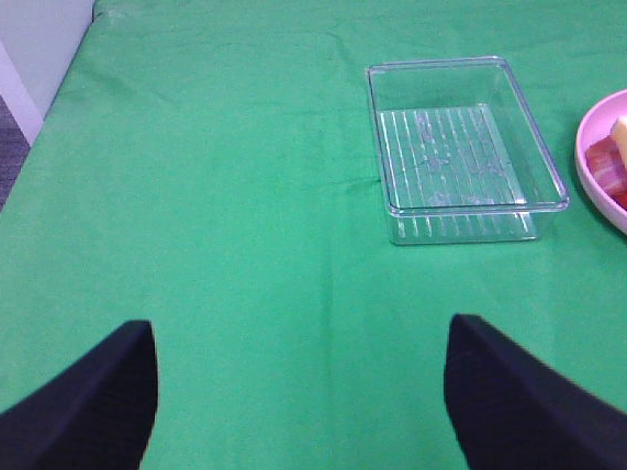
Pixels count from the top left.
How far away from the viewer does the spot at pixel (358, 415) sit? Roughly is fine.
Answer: about 0.36m
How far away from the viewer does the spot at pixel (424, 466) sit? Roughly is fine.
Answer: about 0.34m
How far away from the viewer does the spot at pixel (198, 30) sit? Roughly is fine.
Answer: about 0.66m
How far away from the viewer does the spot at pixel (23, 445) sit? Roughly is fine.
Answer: about 0.07m
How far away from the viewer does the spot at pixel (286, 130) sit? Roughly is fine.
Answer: about 0.54m
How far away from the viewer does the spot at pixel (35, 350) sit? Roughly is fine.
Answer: about 0.39m
